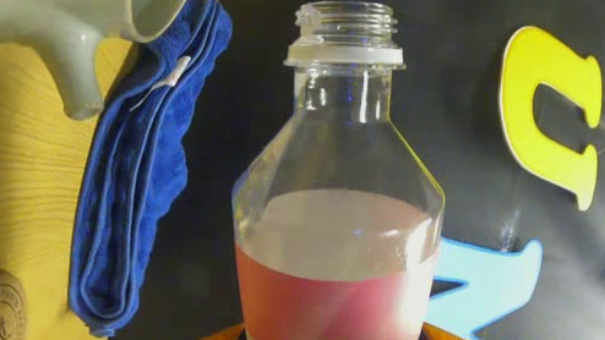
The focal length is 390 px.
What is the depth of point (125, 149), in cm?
20.3
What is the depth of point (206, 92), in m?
0.46
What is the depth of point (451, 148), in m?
0.53
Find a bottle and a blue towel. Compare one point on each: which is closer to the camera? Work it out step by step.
Bottle: pixel (336, 201), depth ≈ 8.9 cm
Blue towel: pixel (135, 173), depth ≈ 20.1 cm
Depths: 8.9 < 20.1
Closer to the camera: bottle
